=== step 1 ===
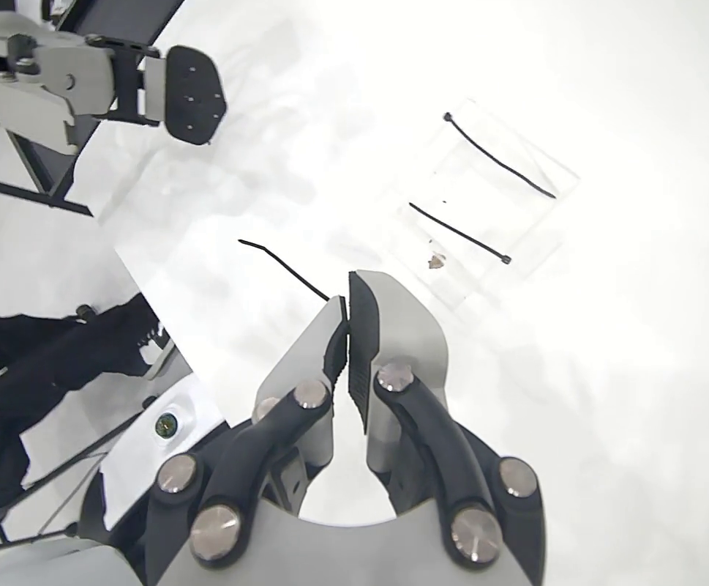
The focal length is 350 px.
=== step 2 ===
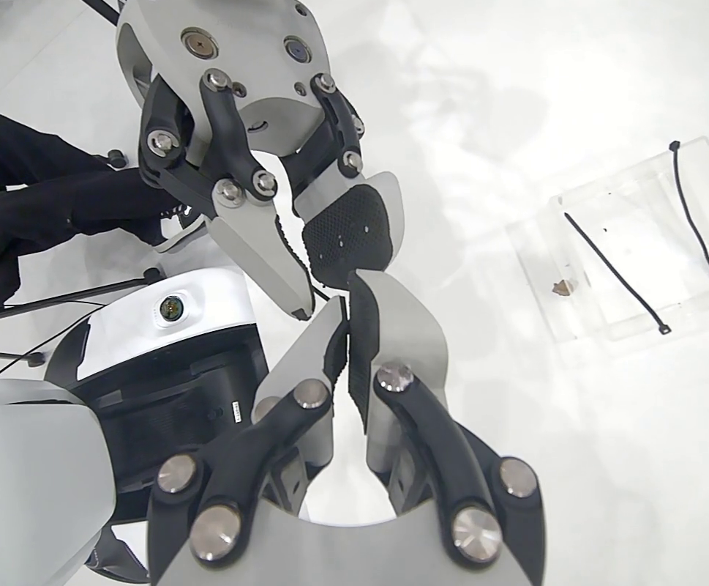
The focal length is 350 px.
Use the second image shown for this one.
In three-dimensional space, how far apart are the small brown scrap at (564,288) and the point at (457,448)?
21.8 cm
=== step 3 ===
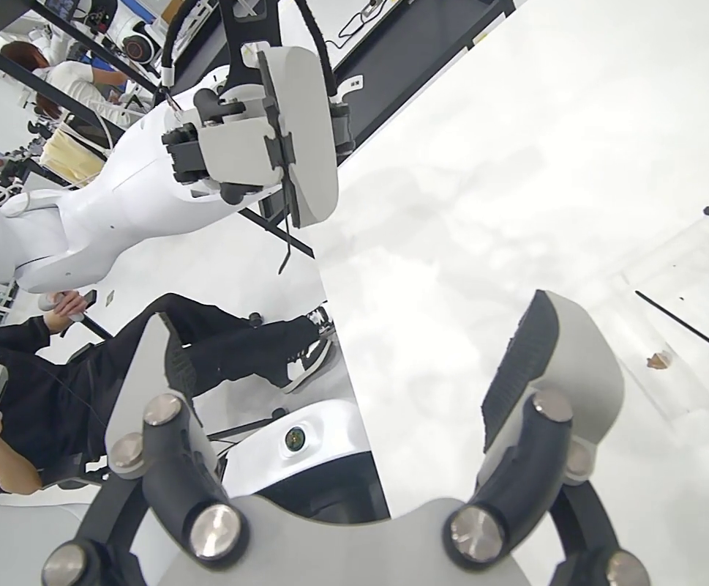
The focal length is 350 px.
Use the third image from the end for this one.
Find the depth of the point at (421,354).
8.9 cm
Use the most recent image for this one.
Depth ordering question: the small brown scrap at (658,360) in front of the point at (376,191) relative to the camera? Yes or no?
yes
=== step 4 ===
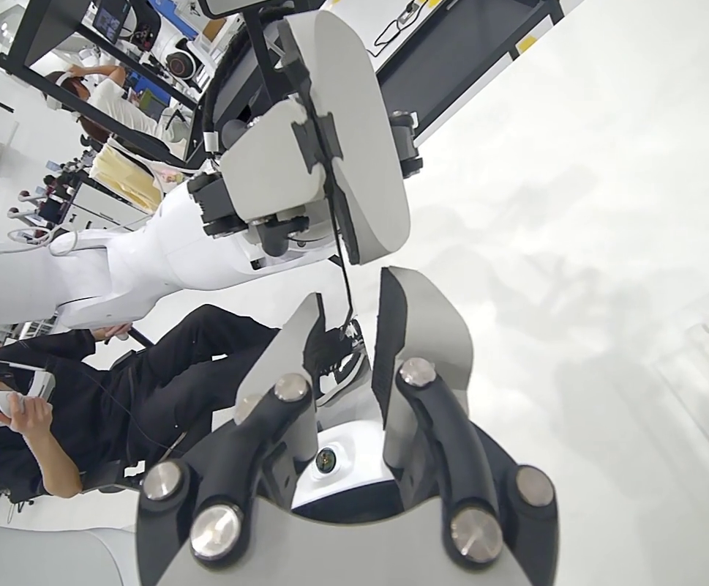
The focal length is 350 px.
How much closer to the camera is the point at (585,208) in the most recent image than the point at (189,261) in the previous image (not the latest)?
180.8 cm
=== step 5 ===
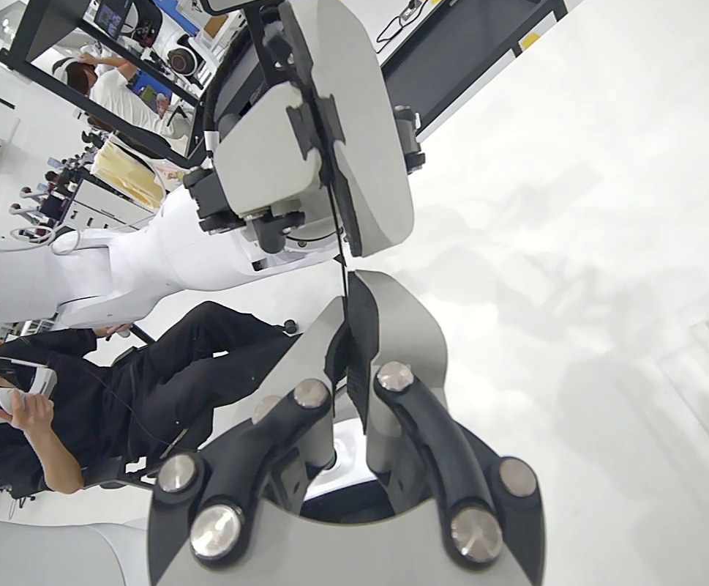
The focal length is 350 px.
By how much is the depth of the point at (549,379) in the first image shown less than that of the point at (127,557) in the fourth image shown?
9.4 cm
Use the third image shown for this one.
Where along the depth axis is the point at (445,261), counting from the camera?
36.2 cm
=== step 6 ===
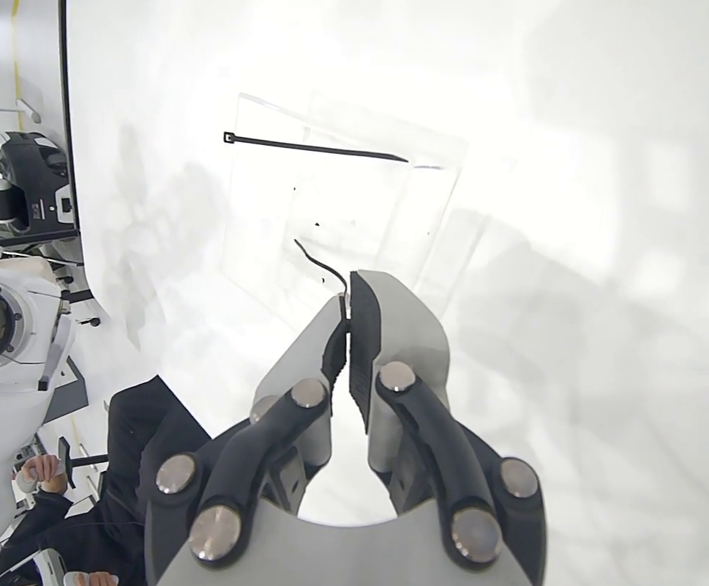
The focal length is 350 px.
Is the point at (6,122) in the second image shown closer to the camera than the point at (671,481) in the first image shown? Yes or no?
no
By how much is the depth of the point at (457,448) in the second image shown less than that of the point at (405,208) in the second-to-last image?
2.9 cm
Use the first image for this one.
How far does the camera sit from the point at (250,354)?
33.5 cm
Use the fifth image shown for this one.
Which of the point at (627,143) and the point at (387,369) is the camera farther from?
the point at (627,143)
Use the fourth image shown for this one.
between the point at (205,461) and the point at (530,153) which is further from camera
the point at (530,153)
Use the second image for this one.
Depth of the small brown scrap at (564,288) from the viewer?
24.4 cm
